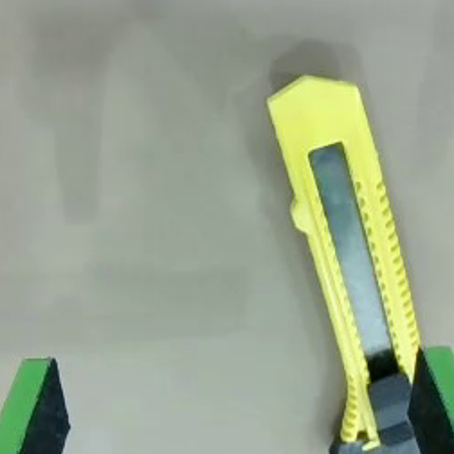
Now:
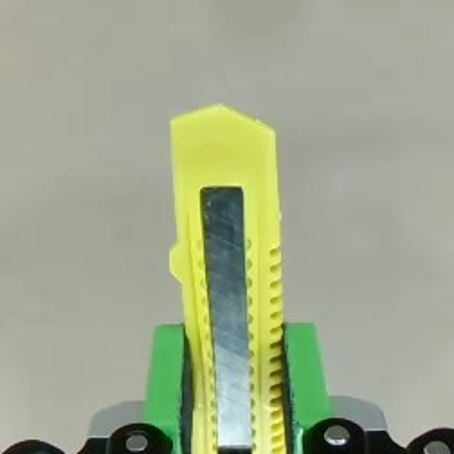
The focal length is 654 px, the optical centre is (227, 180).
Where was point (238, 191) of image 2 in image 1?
moved
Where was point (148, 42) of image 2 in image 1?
out of view
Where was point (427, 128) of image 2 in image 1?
out of view
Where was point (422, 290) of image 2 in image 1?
[442, 311]
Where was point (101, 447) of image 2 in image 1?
on the gripper
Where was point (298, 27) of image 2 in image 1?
out of view
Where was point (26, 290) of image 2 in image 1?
out of view
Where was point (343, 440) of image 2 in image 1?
on the gripper
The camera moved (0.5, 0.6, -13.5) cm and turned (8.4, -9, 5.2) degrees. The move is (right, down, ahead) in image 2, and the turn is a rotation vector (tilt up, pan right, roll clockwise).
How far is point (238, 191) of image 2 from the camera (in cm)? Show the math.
Same point in image 1: it moved, so can't triangulate
Depth ≈ 14.1 cm
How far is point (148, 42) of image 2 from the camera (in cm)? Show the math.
Same point in image 1: out of view, so can't triangulate
Depth ≈ 28.2 cm
